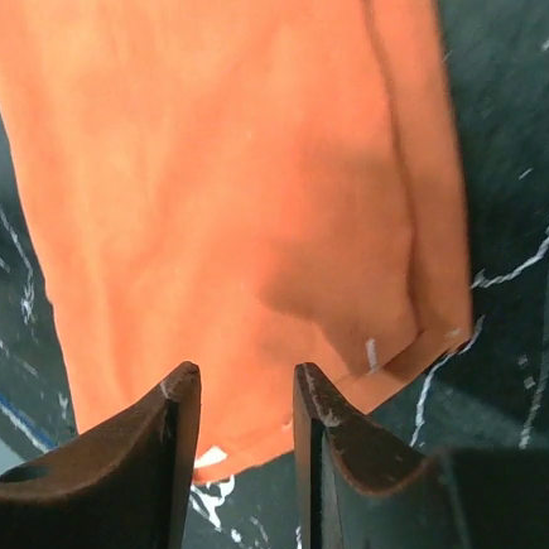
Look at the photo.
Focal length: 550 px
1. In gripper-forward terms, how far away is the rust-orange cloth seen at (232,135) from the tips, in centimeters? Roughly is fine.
That'd be 5 centimeters.
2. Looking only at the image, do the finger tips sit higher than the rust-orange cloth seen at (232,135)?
No.
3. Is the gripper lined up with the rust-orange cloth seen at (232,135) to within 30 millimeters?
no
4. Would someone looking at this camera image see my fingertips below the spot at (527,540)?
No.
